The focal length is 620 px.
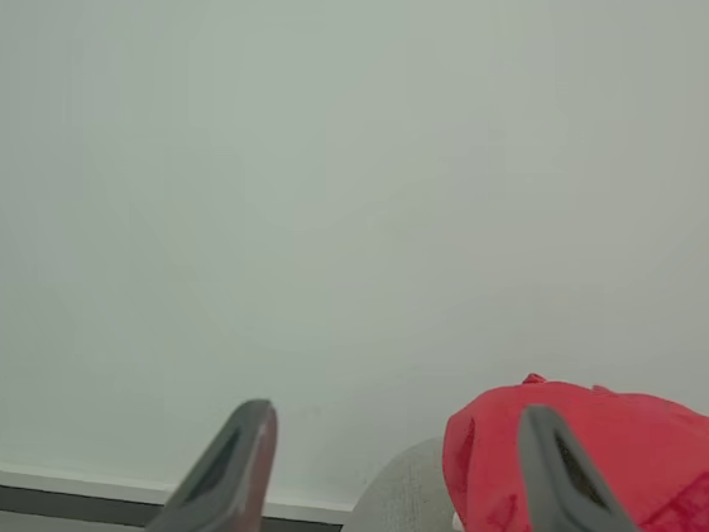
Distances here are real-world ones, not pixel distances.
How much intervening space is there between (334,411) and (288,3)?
1.358 feet

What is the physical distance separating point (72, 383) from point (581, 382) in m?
0.58

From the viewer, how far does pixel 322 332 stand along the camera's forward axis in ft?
2.24

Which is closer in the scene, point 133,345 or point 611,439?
point 611,439

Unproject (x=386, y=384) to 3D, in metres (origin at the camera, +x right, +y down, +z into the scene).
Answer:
(0.035, 0.135, 0.699)

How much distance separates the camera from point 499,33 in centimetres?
59.5

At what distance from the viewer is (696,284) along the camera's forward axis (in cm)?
65.5

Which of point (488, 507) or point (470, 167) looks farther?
point (470, 167)

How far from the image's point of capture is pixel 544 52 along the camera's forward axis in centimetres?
59.8

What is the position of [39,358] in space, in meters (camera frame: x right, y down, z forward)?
(-0.346, 0.102, 0.695)

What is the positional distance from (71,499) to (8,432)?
109mm

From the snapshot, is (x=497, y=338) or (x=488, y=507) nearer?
(x=488, y=507)

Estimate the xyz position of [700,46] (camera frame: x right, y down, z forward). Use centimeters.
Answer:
(32.4, -20.6, 59.0)

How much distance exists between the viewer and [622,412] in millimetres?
293

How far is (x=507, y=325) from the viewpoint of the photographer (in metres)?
0.68

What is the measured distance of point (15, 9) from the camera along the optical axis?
60.1 centimetres

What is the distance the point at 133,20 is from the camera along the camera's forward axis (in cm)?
60.1

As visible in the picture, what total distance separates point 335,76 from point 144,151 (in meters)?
0.20

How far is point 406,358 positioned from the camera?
2.260 feet

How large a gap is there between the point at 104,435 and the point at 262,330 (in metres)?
0.24

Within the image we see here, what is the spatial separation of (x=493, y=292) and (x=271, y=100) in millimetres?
292
